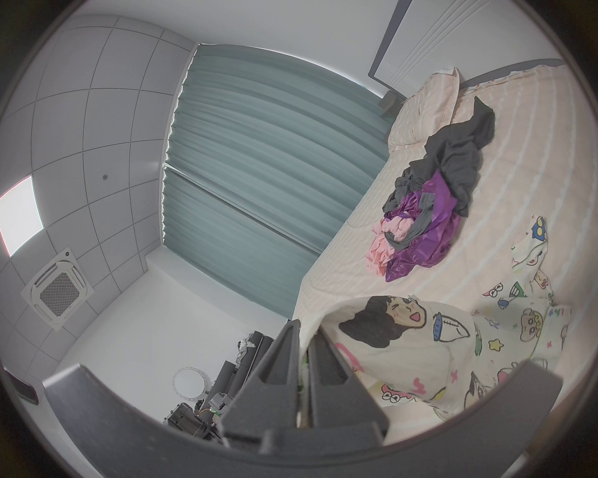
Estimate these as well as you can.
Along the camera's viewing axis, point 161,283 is 2.35m out.
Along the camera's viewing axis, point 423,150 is 0.59m out.
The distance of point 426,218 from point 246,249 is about 2.13m.
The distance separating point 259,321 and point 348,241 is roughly 2.26m.
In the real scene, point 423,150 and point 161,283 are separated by 3.79m, point to point.
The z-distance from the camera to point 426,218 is 0.38m.
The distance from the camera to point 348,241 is 1.08m.
